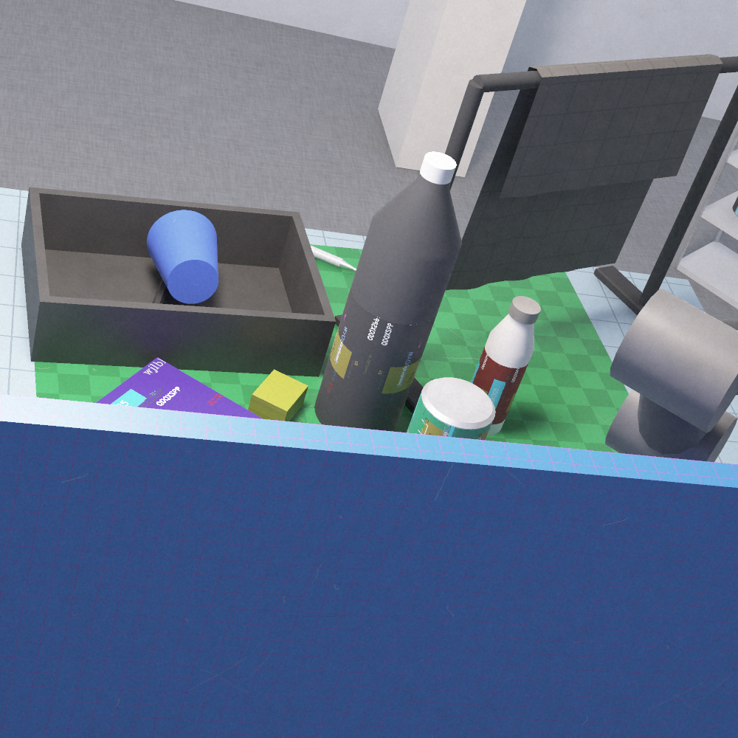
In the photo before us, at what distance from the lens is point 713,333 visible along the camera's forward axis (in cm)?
109.6

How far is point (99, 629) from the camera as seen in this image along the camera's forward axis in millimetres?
804

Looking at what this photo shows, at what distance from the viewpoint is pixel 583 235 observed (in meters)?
1.654

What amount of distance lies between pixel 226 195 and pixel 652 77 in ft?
5.616

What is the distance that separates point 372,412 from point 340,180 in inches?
74.54

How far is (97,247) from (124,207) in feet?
0.195

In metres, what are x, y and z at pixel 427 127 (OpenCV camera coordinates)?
(0.135, -0.556, 3.323)

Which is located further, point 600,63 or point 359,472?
point 600,63

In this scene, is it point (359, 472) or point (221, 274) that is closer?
point (359, 472)

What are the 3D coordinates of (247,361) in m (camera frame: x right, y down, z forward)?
(-0.126, -0.008, 1.496)

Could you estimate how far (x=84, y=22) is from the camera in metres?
3.546

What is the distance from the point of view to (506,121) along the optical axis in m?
3.724

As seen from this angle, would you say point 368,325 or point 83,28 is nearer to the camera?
point 368,325

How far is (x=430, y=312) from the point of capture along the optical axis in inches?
54.35

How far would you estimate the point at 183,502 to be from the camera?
75.2 cm

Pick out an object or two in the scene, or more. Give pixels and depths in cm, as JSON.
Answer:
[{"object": "block", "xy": [278, 397], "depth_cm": 144.5}, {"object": "cup", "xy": [185, 254], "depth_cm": 149.5}]

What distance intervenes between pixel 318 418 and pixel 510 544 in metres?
0.680

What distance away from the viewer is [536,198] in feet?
5.128
